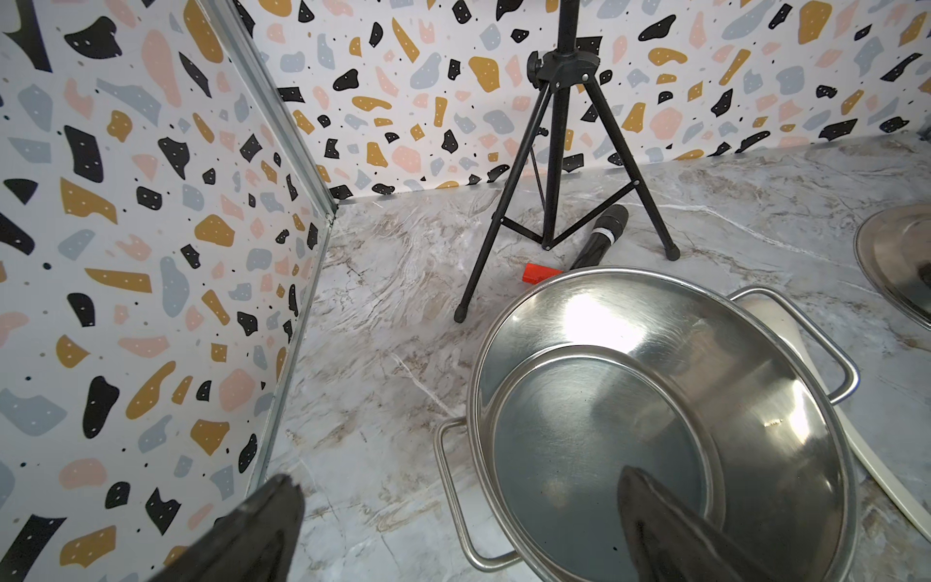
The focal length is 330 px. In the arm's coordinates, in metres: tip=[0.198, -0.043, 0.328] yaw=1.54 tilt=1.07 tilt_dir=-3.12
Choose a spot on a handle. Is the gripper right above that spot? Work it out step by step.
Handle: pixel (489, 564)
Going straight down, the gripper lands at: (487, 528)
Error right in the image ≈ 0.004 m
Error up in the image ≈ -0.024 m
Image right, in the arm's axes = (cos(yaw), sin(yaw)) = (cos(1.54), sin(1.54)) = (0.031, 1.000)
Image up, in the arm's axes = (-sin(yaw), cos(yaw)) = (-1.000, 0.031)
Move = error right × image right + error up × image up = 0.004 × (0.031, 1.000) + (-0.024) × (-1.000, 0.031) = (0.024, 0.003) m
Target = tip + move = (0.198, -0.043) + (0.024, 0.003) = (0.222, -0.040) m
Length of the move = √(0.024² + 0.003²) = 0.024 m
Lined up (within 0.02 m)? 0.024 ≥ 0.02, so no
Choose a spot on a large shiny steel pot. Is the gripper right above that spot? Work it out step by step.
Large shiny steel pot: pixel (628, 370)
Going straight down, the gripper lands at: (487, 528)
Error right in the image ≈ 0.193 m
Error up in the image ≈ 0.161 m
Image right, in the arm's axes = (cos(yaw), sin(yaw)) = (cos(1.54), sin(1.54)) = (0.031, 1.000)
Image up, in the arm's axes = (-sin(yaw), cos(yaw)) = (-1.000, 0.031)
Move = error right × image right + error up × image up = 0.193 × (0.031, 1.000) + 0.161 × (-1.000, 0.031) = (-0.155, 0.198) m
Target = tip + move = (0.198, -0.043) + (-0.155, 0.198) = (0.043, 0.155) m
Length of the move = √((-0.155)² + 0.198²) = 0.251 m
Lined up (within 0.02 m)? 0.251 ≥ 0.02, so no
